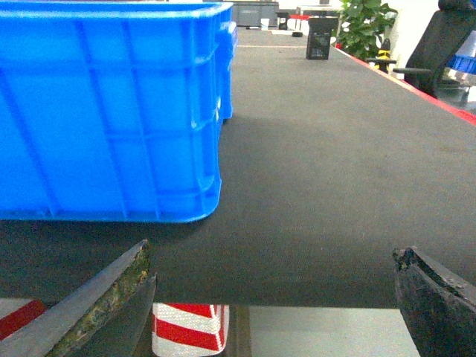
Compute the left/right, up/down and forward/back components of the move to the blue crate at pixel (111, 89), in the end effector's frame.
left: 10.3 cm; up: 2.4 cm; forward: 13.5 cm
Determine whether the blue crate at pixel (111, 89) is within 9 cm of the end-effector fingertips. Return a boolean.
false
